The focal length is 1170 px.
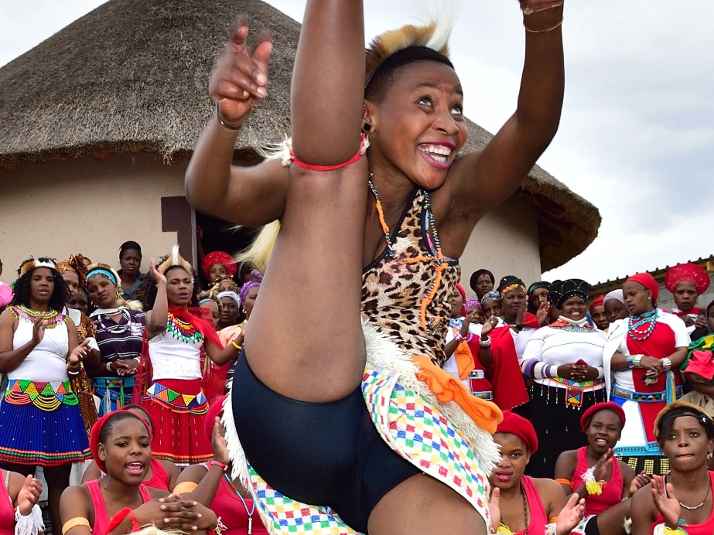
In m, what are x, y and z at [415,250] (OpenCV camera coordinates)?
(0.12, -0.03, 2.55)

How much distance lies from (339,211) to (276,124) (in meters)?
11.2

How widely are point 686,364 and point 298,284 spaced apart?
20.9ft

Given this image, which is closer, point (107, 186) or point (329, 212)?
point (329, 212)

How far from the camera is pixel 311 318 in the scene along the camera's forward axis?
7.56ft

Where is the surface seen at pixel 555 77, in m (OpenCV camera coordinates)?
(0.42, -0.40, 2.56)

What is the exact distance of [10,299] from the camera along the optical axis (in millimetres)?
7880

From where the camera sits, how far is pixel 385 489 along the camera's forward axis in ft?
7.74

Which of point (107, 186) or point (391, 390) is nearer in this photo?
point (391, 390)

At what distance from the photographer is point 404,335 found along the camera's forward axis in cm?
253

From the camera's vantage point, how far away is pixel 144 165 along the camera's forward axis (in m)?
13.1

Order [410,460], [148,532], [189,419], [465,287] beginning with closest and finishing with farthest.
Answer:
[410,460]
[148,532]
[189,419]
[465,287]

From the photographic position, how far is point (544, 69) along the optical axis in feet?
8.42

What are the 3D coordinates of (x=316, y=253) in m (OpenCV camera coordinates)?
(-0.08, -0.03, 2.31)

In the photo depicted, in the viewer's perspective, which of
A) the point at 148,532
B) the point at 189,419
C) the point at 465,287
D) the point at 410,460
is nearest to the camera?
the point at 410,460

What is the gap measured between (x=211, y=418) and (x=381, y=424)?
16.2ft

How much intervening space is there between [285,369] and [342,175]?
403 mm

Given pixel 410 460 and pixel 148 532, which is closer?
pixel 410 460

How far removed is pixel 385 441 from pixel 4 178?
1205 cm

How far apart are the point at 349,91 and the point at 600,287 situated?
16.4m

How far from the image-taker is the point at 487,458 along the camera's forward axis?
2.56 metres

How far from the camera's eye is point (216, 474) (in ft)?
17.2

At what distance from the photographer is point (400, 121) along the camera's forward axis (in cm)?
256
